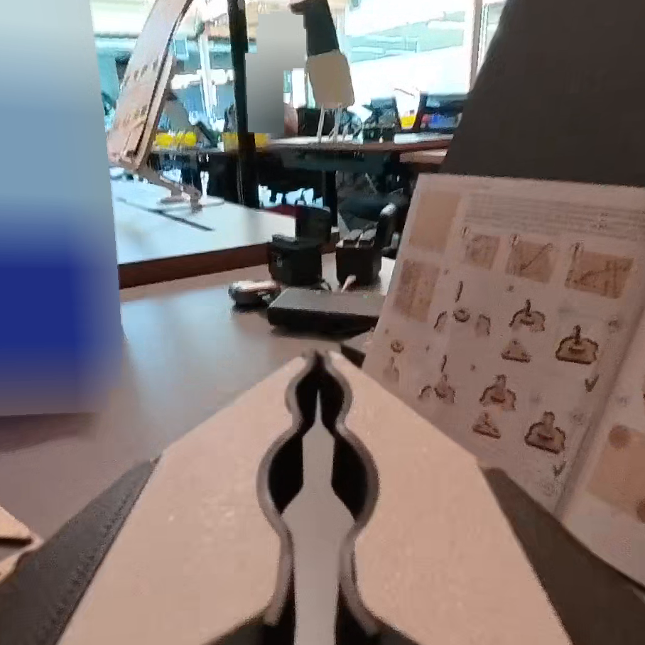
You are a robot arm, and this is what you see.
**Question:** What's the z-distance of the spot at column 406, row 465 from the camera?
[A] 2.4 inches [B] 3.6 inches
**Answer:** B

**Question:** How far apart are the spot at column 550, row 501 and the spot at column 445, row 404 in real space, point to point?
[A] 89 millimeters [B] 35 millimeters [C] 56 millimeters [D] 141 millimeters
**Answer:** A

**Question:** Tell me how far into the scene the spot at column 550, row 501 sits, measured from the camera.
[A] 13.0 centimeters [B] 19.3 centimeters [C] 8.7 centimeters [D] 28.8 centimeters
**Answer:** D

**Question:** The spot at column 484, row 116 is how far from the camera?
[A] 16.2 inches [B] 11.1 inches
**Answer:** A

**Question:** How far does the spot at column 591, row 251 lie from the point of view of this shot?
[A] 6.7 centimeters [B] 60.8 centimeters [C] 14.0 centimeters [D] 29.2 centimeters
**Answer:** D

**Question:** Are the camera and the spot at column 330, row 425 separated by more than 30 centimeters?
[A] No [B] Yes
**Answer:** A

